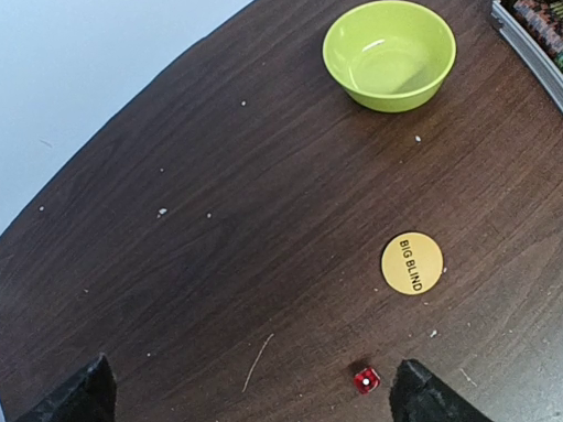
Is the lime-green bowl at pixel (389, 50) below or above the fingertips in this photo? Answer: above
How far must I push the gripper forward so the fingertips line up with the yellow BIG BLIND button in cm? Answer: ~15.3 centimetres
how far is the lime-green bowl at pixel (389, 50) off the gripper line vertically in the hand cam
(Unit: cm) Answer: 7.9 centimetres up
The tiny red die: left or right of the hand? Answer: right
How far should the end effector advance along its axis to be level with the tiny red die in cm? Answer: ~9.4 centimetres
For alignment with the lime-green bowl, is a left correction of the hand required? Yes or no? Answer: no
